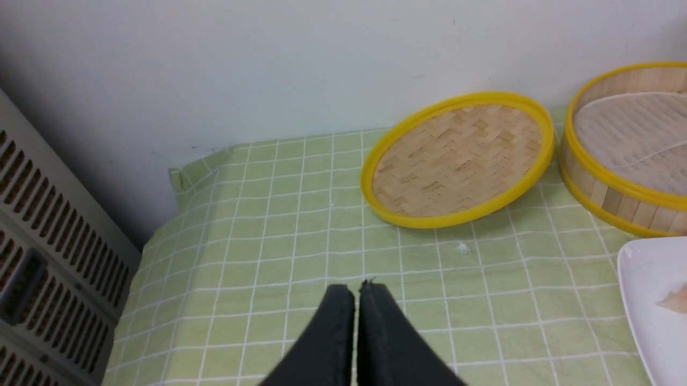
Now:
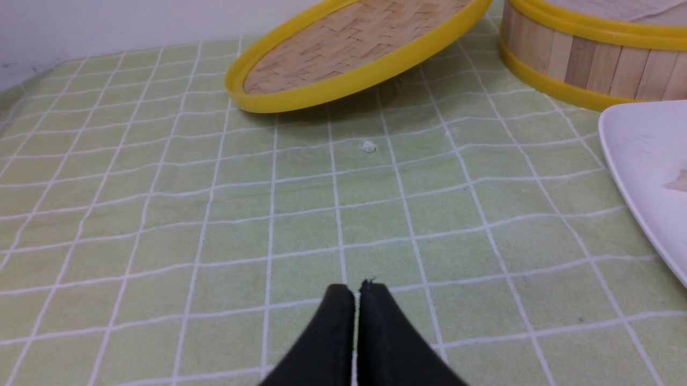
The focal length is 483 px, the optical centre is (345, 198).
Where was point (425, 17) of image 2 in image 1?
[504, 145]
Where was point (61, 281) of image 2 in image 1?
[286, 337]
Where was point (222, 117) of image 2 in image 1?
[359, 212]
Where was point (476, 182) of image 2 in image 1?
[536, 289]
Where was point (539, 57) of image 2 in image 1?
[585, 188]
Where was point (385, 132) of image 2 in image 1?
[474, 236]
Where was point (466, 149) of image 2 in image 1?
[530, 260]
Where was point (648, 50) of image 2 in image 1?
[657, 206]
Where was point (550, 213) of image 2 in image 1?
[581, 315]
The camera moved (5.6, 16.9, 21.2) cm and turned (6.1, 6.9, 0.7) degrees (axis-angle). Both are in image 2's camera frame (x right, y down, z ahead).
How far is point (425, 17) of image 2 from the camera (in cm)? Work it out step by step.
Same point in image 1: (504, 145)
Lens distortion: small
With the camera's turn undone = (504, 145) rotated by (-6.1, -6.9, -0.7) degrees = (441, 196)
Disparity in y = 196 - 17 = 179 px
Pixels from centre = 196 - 198 = -2 px
Depth = (focal length * move down - pixels from centre * move ahead) / disparity = (483 * 16.9 - (-2) * 21.2) / 179 = (8162.7 - (-42.4)) / 179 = 8205.1 / 179 = 45.8 cm
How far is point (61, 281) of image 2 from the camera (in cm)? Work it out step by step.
Same point in image 1: (286, 337)
Lens distortion: small
With the camera's turn undone = (286, 337) rotated by (-6.1, -6.9, -0.7) degrees = (224, 400)
Disparity in x = 224 - 61 = 163 px
Pixels from centre = 224 - 345 = -121 px
Depth = (focal length * move right - pixels from centre * move ahead) / disparity = (483 * 5.6 - (-121) * 21.2) / 163 = (2704.8 - (-2565.2)) / 163 = 5270 / 163 = 32.3 cm
